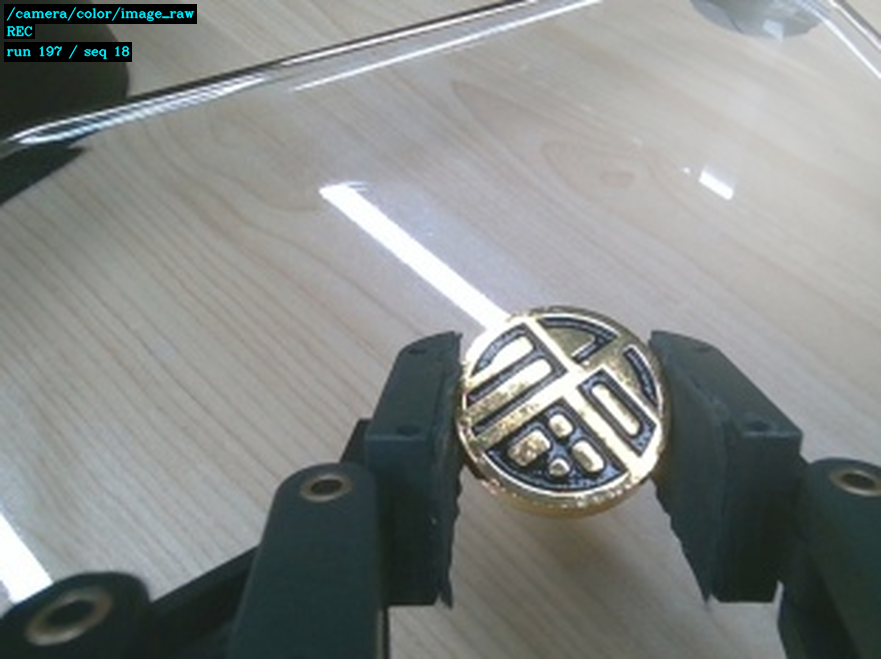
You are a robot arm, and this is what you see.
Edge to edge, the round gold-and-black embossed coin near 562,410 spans 3.0cm.
